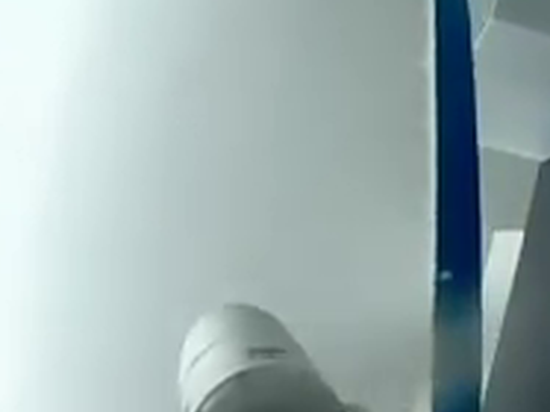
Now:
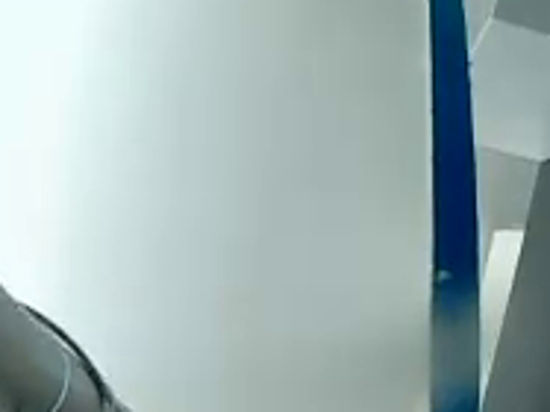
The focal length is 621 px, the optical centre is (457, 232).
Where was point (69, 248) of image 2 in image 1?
[69, 248]
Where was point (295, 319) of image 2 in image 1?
[295, 319]
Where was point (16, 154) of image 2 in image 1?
[16, 154]
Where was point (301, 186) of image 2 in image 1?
[301, 186]
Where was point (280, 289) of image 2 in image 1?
[281, 289]
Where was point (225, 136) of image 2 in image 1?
[225, 136]
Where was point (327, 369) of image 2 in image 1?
[328, 369]
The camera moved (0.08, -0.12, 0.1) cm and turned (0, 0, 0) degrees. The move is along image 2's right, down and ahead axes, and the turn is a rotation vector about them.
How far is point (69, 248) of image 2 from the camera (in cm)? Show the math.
Match in image 1: (69, 248)
Lens distortion: too large to triangulate
Depth by eye ≈ 147.5 cm
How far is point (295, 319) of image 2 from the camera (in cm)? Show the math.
Match in image 1: (295, 319)
Lens distortion: small
Without the rotation = (295, 319) rotated by (0, 0, 0) degrees = (295, 319)
Parallax in x = 295 - 295 = 0 px, too small to triangulate
Depth by eye ≈ 156.5 cm
